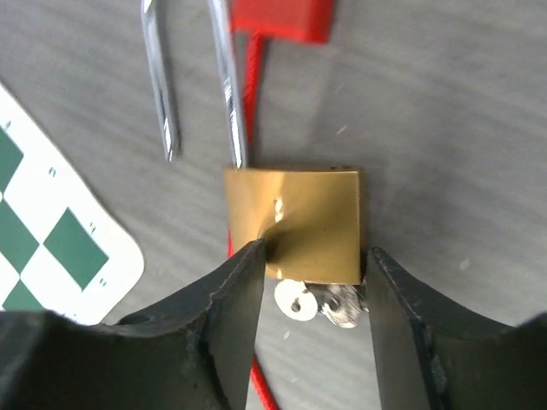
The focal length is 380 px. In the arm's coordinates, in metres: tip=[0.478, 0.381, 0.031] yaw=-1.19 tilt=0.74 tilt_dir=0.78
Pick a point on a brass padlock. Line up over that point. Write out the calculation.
Brass padlock: pixel (293, 208)
Where the gripper would land: (314, 252)
Error right in the image ≈ -0.006 m
Error up in the image ≈ 0.018 m
Image right, in the arm's axes = (cos(yaw), sin(yaw)) = (cos(-1.19), sin(-1.19)) = (0.372, -0.928)
Image up, in the arm's axes = (-sin(yaw), cos(yaw)) = (0.928, 0.372)
Move = error right × image right + error up × image up = -0.006 × (0.372, -0.928) + 0.018 × (0.928, 0.372) = (0.014, 0.012) m
Target = tip + move = (0.478, 0.381) + (0.014, 0.012) = (0.492, 0.393) m
Length of the move = √(0.014² + 0.012²) = 0.018 m
Lined up before the move (within 0.02 m)? 0.018 < 0.02, so yes
